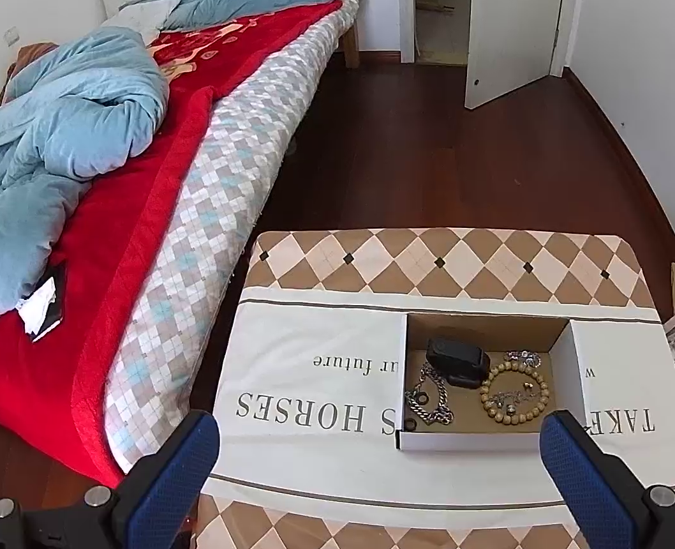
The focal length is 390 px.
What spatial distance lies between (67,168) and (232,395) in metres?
0.560

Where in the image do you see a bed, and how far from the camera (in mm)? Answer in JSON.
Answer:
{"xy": [171, 223], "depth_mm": 585}

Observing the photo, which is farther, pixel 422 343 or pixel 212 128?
pixel 212 128

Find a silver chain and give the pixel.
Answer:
(429, 398)

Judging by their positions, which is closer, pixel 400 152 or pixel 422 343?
pixel 422 343

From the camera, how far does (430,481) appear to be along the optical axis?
336 millimetres

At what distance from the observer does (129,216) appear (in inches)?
22.52

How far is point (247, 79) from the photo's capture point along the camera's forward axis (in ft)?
2.925

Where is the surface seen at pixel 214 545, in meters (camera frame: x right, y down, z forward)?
(-0.135, 0.272, 0.317)

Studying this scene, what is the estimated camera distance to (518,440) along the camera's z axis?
30.7 cm

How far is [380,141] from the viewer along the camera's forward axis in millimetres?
1478

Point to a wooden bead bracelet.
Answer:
[513,394]

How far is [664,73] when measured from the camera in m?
0.864

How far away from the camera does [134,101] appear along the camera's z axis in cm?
62.6

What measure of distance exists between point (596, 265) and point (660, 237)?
92.3 cm

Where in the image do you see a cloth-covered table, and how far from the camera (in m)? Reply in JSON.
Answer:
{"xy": [438, 541], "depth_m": 0.298}

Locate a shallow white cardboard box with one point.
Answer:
(585, 369)

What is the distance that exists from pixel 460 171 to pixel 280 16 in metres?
0.921

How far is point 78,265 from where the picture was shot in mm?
517

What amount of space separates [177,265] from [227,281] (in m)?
0.084

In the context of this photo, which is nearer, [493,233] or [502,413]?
[502,413]

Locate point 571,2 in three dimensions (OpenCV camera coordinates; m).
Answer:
(1.169, -1.473, 1.417)
